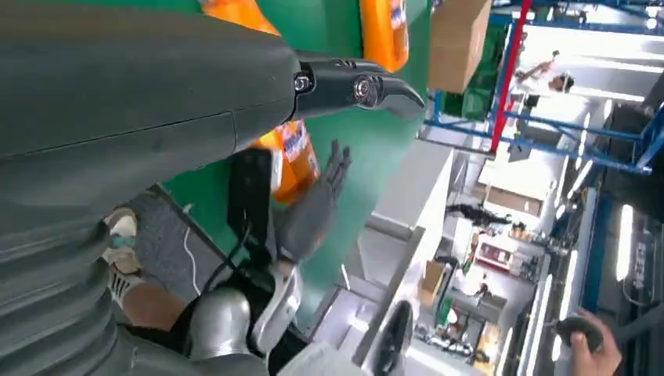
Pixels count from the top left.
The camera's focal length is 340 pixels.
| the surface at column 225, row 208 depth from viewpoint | 17.2 inches |
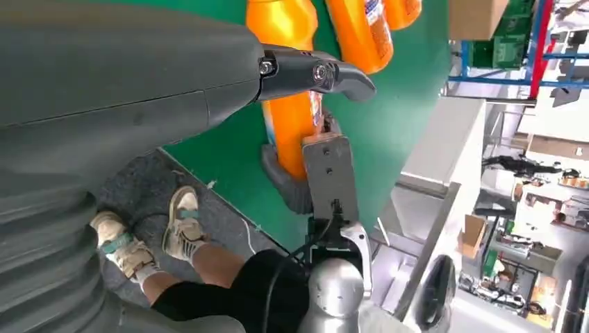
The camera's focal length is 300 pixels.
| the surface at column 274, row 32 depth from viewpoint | 12.5 inches |
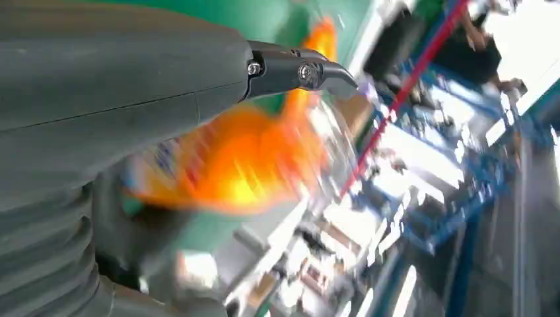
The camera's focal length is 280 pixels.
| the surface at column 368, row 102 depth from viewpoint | 44.3 inches |
